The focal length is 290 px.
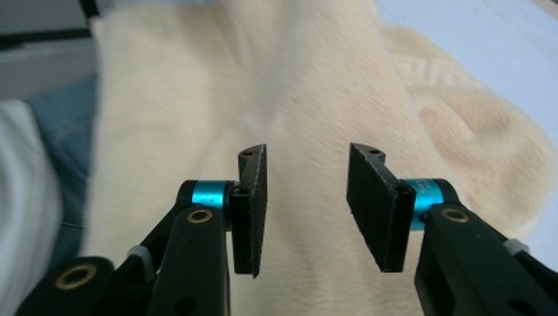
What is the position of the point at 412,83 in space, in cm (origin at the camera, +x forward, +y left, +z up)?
(26.2, -12.3, 6.8)

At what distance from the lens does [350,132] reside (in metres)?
0.203

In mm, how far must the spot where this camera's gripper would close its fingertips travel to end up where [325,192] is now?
88

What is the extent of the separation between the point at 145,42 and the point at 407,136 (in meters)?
0.248

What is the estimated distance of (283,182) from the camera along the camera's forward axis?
19.8 centimetres

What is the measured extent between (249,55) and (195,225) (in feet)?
0.763

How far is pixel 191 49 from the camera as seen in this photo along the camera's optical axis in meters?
0.271

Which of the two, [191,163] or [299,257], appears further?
[191,163]

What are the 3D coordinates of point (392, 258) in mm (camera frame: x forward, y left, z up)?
(78, -31, -28)

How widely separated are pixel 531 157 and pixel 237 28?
27.9 cm

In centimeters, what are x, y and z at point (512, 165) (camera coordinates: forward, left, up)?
(21.9, -18.1, -0.6)

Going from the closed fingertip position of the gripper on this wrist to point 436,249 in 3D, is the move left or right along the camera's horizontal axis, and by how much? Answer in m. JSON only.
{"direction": "right", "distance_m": 0.026}

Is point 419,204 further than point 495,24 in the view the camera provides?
No

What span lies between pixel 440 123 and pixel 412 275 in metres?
0.132

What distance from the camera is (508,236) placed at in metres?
0.187

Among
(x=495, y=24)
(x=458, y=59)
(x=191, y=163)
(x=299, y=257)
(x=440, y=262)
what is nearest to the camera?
(x=440, y=262)

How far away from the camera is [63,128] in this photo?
30.6 cm

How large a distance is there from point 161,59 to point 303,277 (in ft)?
0.727

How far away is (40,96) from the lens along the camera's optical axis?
32.9 centimetres

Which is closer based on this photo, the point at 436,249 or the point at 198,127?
the point at 436,249

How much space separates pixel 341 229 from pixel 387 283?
0.130ft

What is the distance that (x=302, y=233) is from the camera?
0.180 m

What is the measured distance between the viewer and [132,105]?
0.748 ft

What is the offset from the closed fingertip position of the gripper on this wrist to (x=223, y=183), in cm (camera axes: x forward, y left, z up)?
(-3.1, 2.5, -0.1)

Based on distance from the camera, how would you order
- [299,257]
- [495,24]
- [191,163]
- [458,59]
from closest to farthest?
1. [299,257]
2. [191,163]
3. [458,59]
4. [495,24]

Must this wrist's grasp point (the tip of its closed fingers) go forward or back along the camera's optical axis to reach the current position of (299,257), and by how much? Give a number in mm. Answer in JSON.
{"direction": "forward", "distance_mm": 59}

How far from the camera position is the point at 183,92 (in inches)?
9.42
